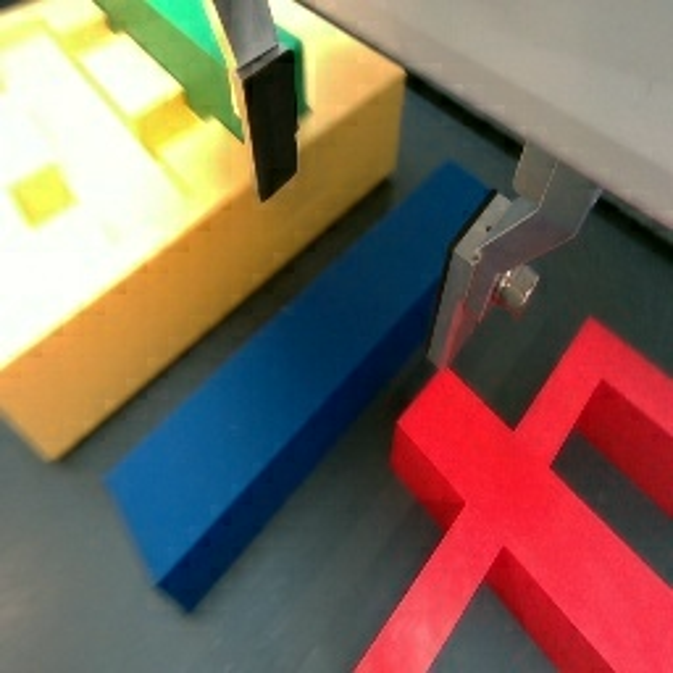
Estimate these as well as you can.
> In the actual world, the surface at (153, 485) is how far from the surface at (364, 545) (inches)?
3.3in.
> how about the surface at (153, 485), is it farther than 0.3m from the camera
Nope.
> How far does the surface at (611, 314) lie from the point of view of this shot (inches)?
8.7in.
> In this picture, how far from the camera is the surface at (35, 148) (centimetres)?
20.4cm.
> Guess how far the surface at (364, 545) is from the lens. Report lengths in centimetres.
16.7cm.
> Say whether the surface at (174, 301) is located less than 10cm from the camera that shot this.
Nope.
